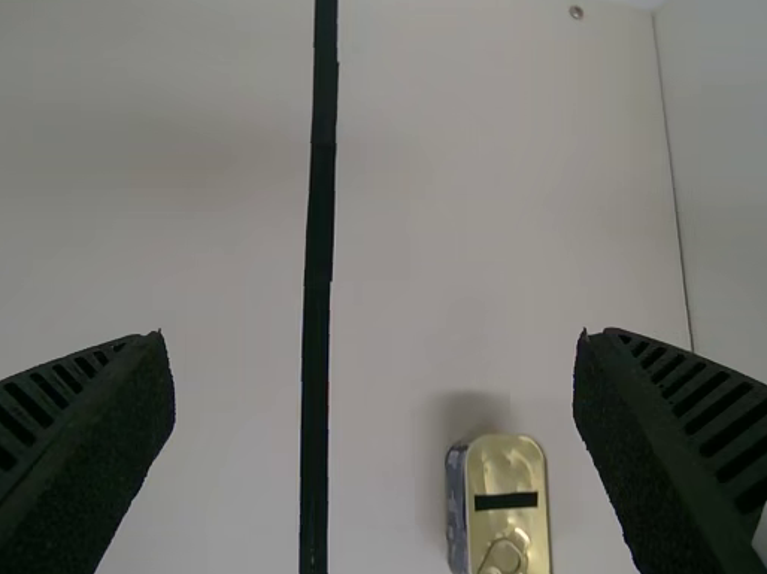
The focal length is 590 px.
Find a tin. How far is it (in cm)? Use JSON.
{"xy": [511, 467], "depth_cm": 37.2}
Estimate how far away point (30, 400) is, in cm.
8.8
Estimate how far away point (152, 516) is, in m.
0.351
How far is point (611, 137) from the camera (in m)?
0.513
